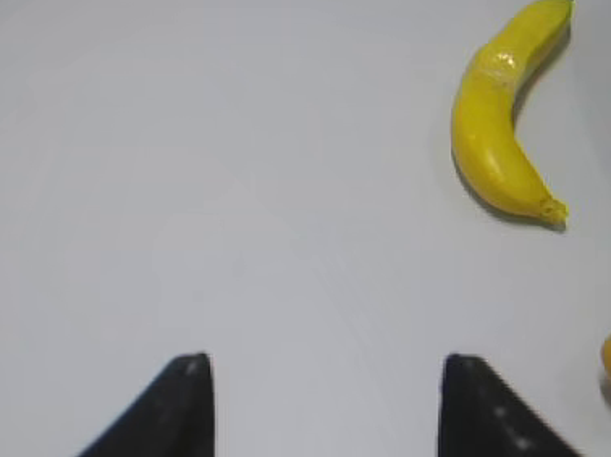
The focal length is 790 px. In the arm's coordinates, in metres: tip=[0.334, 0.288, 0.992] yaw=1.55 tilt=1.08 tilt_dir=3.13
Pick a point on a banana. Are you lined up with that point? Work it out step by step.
Banana: at (508, 110)
Going straight down, the gripper lands: below the picture
Offset right in the picture ~ 0.114 m
Offset up in the picture ~ 0.305 m
Picture right, in the arm's axes = (cos(yaw), sin(yaw)) = (cos(1.55), sin(1.55)) = (0.021, 1.000)
Picture up, in the arm's axes = (-sin(yaw), cos(yaw)) = (-1.000, 0.021)
Move = offset right * picture right + offset up * picture up = 0.114 * (0.021, 1.000) + 0.305 * (-1.000, 0.021) = (-0.303, 0.120) m
Goal = tip + move = (0.334, 0.288) + (-0.303, 0.120) = (0.031, 0.408) m
Length of the move = sqrt((-0.303)**2 + 0.120**2) = 0.326 m
Lined up (within 0.02 m)? 0.326 >= 0.02, so no
